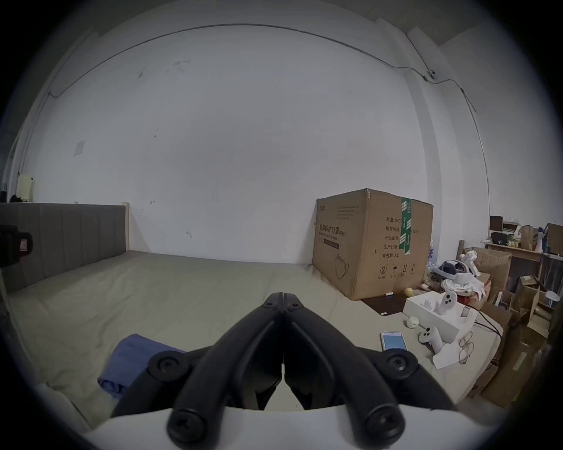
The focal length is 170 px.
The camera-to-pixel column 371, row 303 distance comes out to 60.9 centimetres.
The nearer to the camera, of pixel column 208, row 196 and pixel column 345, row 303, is pixel column 345, row 303.
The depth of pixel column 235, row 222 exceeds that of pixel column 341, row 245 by 33.7 centimetres.
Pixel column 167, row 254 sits 106.6 centimetres from the camera.
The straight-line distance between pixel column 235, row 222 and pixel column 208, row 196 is 27.3 centimetres.
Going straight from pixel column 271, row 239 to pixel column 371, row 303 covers 79.0 centimetres.
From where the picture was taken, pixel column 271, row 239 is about 120.3 centimetres away.
